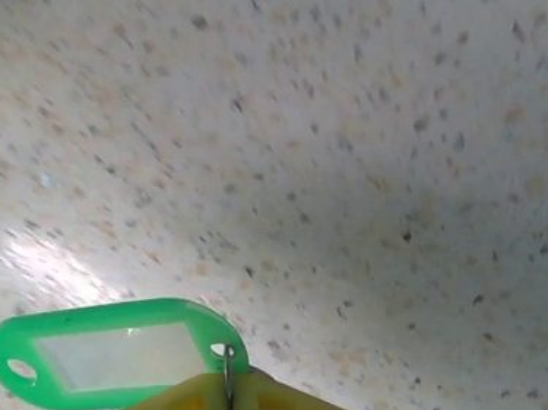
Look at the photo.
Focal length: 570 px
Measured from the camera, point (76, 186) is 6.2 inches away.
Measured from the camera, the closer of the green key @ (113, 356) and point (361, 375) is the green key @ (113, 356).
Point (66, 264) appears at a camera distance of 6.3 inches.
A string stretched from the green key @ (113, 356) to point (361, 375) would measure 2.8 inches.
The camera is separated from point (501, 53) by 5.4 inches.
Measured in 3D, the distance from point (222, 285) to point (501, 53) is 3.5 inches.
